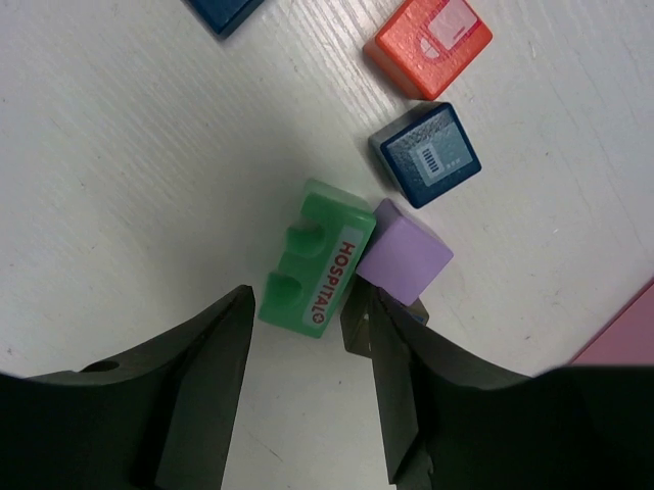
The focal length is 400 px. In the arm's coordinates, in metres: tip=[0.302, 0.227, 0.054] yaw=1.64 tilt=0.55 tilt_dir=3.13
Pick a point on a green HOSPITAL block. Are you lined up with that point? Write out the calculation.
Green HOSPITAL block: pixel (305, 288)
Going straight down, the gripper lands at: (310, 279)
Gap right in the picture ~ -0.002 m
Gap up in the picture ~ -0.004 m
Picture right, in the arm's axes = (cos(yaw), sin(yaw)) = (cos(1.64), sin(1.64)) = (-0.069, 0.998)
Picture up, in the arm's axes = (-sin(yaw), cos(yaw)) = (-0.998, -0.069)
Move = gap right * picture right + gap up * picture up = -0.002 * (-0.069, 0.998) + (-0.004) * (-0.998, -0.069) = (0.004, -0.002) m
Goal = tip + move = (0.302, 0.227) + (0.004, -0.002) = (0.306, 0.225) m
Distance to move = sqrt(0.004**2 + (-0.002)**2) = 0.004 m
Lined up (within 0.02 m)? 0.004 < 0.02, so yes
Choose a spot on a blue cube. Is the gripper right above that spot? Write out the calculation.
Blue cube: pixel (427, 153)
Going straight down, the gripper lands at: (310, 279)
Gap right in the picture ~ 0.044 m
Gap up in the picture ~ 0.051 m
Picture right, in the arm's axes = (cos(yaw), sin(yaw)) = (cos(1.64), sin(1.64)) = (-0.069, 0.998)
Picture up, in the arm's axes = (-sin(yaw), cos(yaw)) = (-0.998, -0.069)
Move = gap right * picture right + gap up * picture up = 0.044 * (-0.069, 0.998) + 0.051 * (-0.998, -0.069) = (-0.054, 0.040) m
Goal = tip + move = (0.302, 0.227) + (-0.054, 0.040) = (0.248, 0.267) m
Distance to move = sqrt((-0.054)**2 + 0.040**2) = 0.067 m
Lined up (within 0.02 m)? 0.067 >= 0.02, so no
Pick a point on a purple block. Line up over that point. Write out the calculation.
Purple block: pixel (405, 255)
Going straight down, the gripper lands at: (310, 279)
Gap right in the picture ~ 0.039 m
Gap up in the picture ~ 0.010 m
Picture right, in the arm's axes = (cos(yaw), sin(yaw)) = (cos(1.64), sin(1.64)) = (-0.069, 0.998)
Picture up, in the arm's axes = (-sin(yaw), cos(yaw)) = (-0.998, -0.069)
Move = gap right * picture right + gap up * picture up = 0.039 * (-0.069, 0.998) + 0.010 * (-0.998, -0.069) = (-0.013, 0.038) m
Goal = tip + move = (0.302, 0.227) + (-0.013, 0.038) = (0.289, 0.265) m
Distance to move = sqrt((-0.013)**2 + 0.038**2) = 0.040 m
Lined up to begin with (within 0.02 m)? 0.040 >= 0.02, so no
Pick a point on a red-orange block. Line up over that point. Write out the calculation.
Red-orange block: pixel (432, 38)
Going straight down, the gripper lands at: (310, 279)
Gap right in the picture ~ 0.041 m
Gap up in the picture ~ 0.088 m
Picture right, in the arm's axes = (cos(yaw), sin(yaw)) = (cos(1.64), sin(1.64)) = (-0.069, 0.998)
Picture up, in the arm's axes = (-sin(yaw), cos(yaw)) = (-0.998, -0.069)
Move = gap right * picture right + gap up * picture up = 0.041 * (-0.069, 0.998) + 0.088 * (-0.998, -0.069) = (-0.091, 0.035) m
Goal = tip + move = (0.302, 0.227) + (-0.091, 0.035) = (0.211, 0.262) m
Distance to move = sqrt((-0.091)**2 + 0.035**2) = 0.097 m
Lined up to begin with (within 0.02 m)? 0.097 >= 0.02, so no
